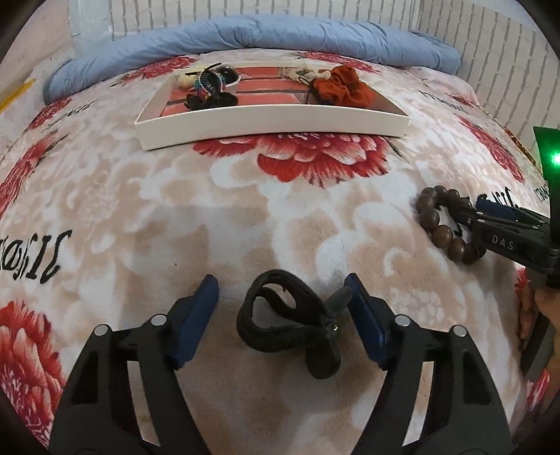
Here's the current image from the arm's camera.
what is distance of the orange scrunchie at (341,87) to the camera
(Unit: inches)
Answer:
Somewhere near 9.5in.
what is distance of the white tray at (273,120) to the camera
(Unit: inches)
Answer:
Somewhere near 7.9in.
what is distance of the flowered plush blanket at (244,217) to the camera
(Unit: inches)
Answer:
Somewhere near 5.9in.
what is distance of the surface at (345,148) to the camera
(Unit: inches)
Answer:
Somewhere near 8.5in.
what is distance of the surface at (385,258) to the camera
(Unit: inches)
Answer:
Somewhere near 5.3in.
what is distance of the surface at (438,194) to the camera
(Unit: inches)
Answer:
Somewhere near 6.9in.
